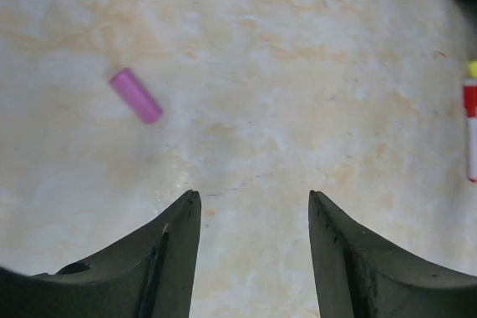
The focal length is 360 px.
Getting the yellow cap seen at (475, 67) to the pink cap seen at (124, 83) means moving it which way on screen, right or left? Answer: Left.
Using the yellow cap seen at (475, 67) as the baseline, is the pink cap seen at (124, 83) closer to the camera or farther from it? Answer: Closer.
